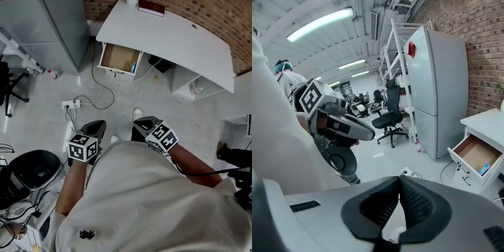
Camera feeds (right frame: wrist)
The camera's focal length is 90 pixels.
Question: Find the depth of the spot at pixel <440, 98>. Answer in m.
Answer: Estimated at 0.756 m.

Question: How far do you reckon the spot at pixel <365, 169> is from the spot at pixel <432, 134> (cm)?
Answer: Somewhere around 118.5 cm.

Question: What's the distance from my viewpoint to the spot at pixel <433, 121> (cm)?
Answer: 86.5 cm, roughly.

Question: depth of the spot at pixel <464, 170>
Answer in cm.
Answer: Around 38.1 cm.

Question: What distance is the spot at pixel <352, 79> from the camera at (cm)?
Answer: I'd estimate 507.4 cm.

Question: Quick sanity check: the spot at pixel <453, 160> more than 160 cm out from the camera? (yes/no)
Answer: no

